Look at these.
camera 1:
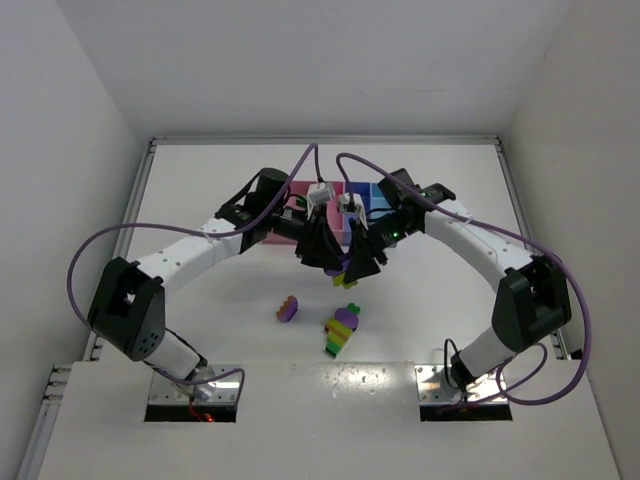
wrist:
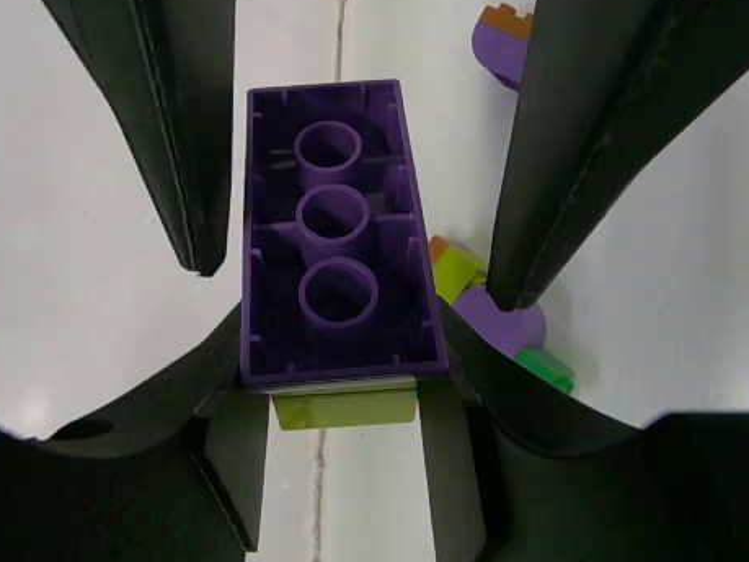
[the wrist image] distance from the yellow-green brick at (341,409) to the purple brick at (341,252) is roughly 3.1 cm
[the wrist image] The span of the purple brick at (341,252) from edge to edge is 3.2 cm.
